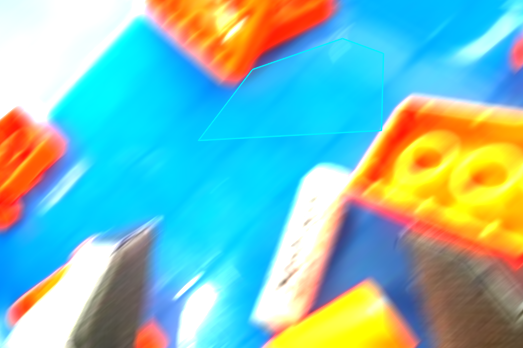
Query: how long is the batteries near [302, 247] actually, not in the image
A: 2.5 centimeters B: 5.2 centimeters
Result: B
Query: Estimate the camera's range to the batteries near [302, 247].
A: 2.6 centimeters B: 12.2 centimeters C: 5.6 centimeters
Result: B
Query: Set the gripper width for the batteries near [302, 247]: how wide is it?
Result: 1.4 centimeters
